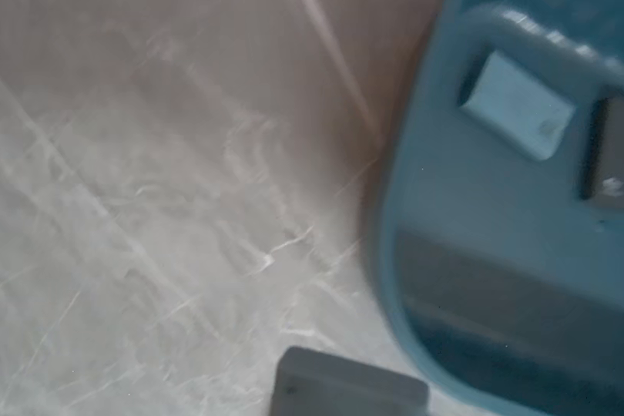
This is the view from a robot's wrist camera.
(1) If this image were split down the middle into two tiles, which tile would lack the pale blue rectangular rubber eraser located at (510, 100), right or left? Return JSON.
Solution: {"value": "left"}
(2) Which way should the camera turn, left or right, for the pale blue rectangular rubber eraser to leave the frame before whatever is at the centre of the current view does? Return JSON.
Solution: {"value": "left"}
